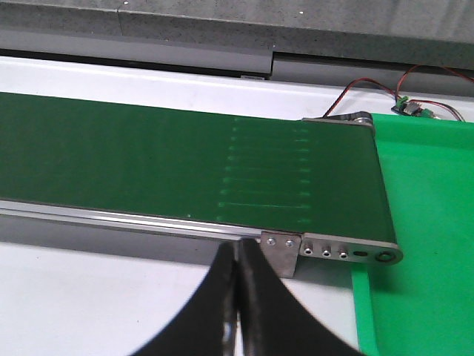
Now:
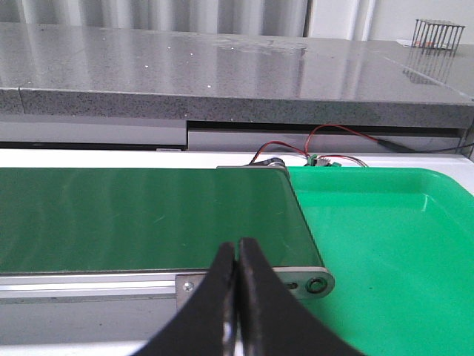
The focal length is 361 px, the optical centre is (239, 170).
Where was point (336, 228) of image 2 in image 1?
[413, 186]
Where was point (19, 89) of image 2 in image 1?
[118, 11]
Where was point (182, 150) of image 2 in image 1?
[266, 79]
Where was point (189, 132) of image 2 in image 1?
[275, 61]
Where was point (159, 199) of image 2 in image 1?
[248, 150]
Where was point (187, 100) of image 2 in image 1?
[277, 30]
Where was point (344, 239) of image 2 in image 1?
[419, 198]
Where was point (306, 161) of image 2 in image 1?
[394, 102]
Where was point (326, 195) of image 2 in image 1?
[410, 147]
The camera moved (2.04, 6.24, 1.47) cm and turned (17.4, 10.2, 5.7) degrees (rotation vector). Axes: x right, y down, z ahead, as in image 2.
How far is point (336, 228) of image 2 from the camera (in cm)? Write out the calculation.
Match in image 1: (413, 186)
Lens distortion: small
Corrected for the turn = (413, 186) rotated by (-17.4, -10.2, -5.7) degrees = (352, 281)
Disparity in y = 281 − 228 = 53 px
Pixels from centre = 281 − 170 = 111 px
Depth = (focal length × move down − pixels from centre × move ahead) ÷ disparity = (361 × 6.24 − 111 × 1.47) ÷ 53 = (2252.64 − 163.17) ÷ 53 = 2089.47 ÷ 53 = 39.4 cm
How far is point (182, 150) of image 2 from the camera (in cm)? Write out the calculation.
Match in image 1: (266, 79)
Lens distortion: small
Corrected for the turn = (266, 79) rotated by (-17.4, -10.2, -5.7) degrees = (198, 192)
Disparity in y = 192 − 150 = 42 px
Pixels from centre = 192 − 170 = 22 px
Depth = (focal length × move down − pixels from centre × move ahead) ÷ disparity = (361 × 6.24 − 22 × 1.47) ÷ 42 = (2252.64 − 32.34) ÷ 42 = 2220.3 ÷ 42 = 52.9 cm
